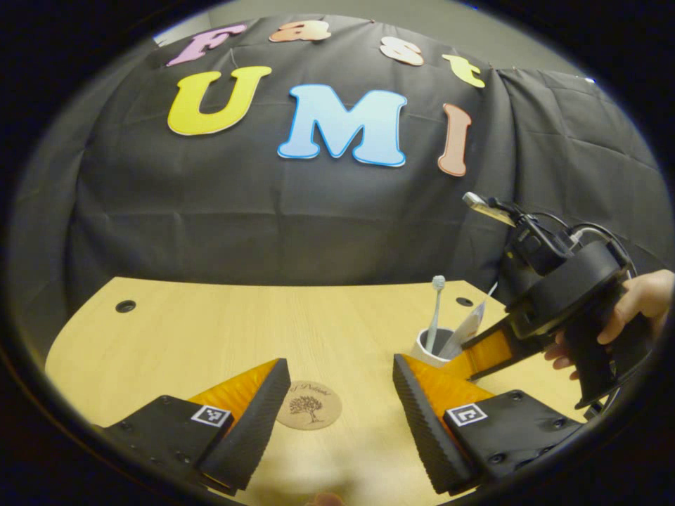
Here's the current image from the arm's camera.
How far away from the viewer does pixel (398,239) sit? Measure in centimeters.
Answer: 81.1
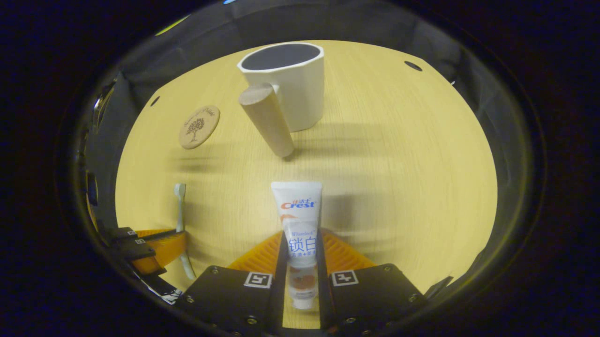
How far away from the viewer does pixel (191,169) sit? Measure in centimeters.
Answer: 18.0
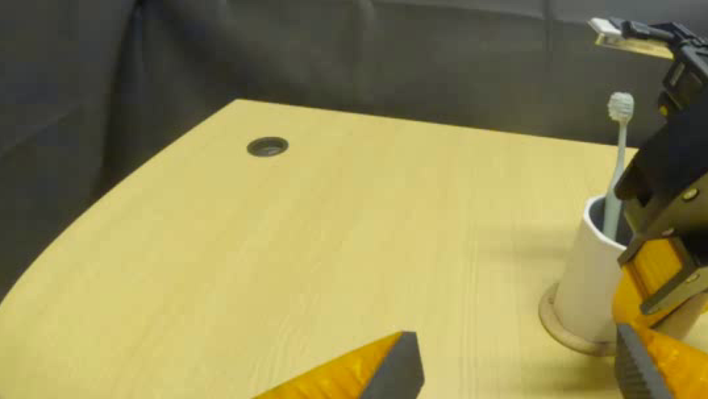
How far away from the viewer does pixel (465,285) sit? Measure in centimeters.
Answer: 38.7
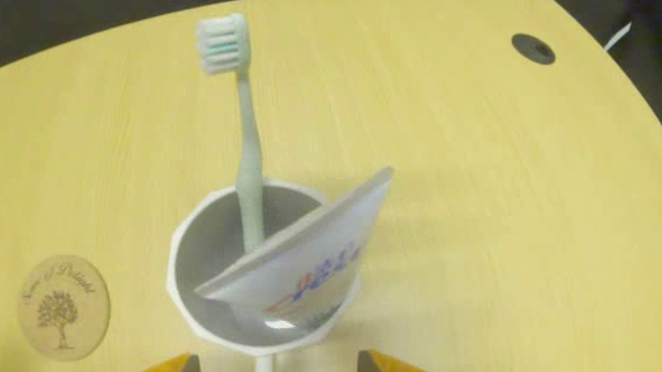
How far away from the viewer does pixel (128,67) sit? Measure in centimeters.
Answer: 34.4
